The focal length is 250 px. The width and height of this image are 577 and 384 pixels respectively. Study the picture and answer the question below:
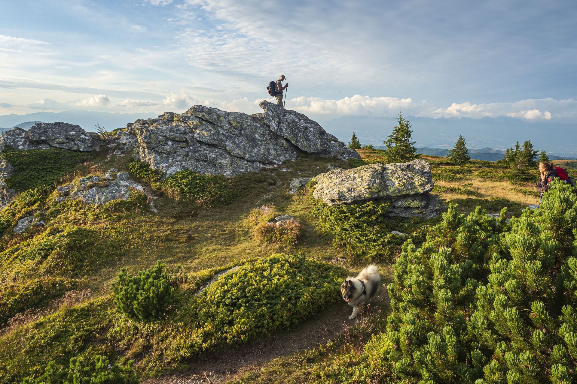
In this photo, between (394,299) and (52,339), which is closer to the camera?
(394,299)

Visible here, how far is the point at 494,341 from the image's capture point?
3.55 meters

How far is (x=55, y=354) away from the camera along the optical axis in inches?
251

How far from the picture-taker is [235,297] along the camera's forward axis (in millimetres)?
7547

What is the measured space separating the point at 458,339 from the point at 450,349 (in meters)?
0.58

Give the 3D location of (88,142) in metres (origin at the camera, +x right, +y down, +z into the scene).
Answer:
(-18.49, -4.55, 23.30)

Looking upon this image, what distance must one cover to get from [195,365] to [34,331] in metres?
4.91

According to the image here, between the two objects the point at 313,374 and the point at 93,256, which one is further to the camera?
the point at 93,256

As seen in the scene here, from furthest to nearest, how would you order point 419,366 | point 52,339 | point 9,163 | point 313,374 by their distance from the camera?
1. point 9,163
2. point 52,339
3. point 313,374
4. point 419,366

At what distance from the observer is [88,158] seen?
877 inches

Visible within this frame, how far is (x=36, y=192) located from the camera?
55.7ft

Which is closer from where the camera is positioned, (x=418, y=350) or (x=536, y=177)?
(x=418, y=350)

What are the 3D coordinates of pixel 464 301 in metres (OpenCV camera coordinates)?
(3.25, 2.03, 4.64)

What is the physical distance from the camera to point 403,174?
15.8 metres

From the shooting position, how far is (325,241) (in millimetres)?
13047

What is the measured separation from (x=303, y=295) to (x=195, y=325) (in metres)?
3.19

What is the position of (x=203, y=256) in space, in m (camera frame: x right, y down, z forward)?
(-4.09, 3.13, 12.16)

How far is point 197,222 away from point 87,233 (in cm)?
534

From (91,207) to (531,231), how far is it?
1919 centimetres

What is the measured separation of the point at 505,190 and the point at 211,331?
25.5m

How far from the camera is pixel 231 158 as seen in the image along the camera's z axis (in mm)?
21984

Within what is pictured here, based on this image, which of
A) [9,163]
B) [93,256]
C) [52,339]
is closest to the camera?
[52,339]

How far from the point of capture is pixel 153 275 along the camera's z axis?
7.65 m
